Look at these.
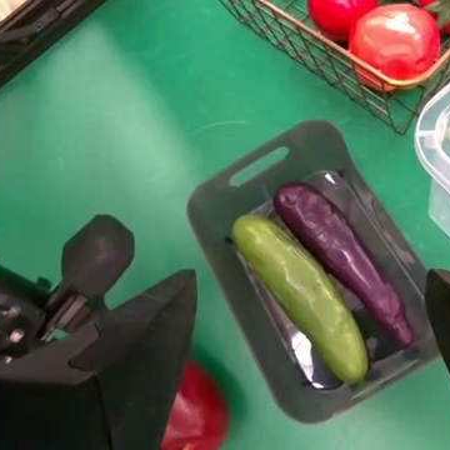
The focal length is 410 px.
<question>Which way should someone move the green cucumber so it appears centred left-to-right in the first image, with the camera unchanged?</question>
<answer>left</answer>
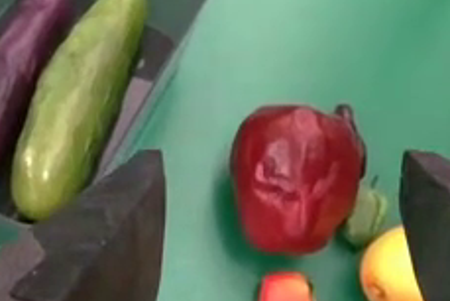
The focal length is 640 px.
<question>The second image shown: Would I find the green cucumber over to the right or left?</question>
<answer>left</answer>
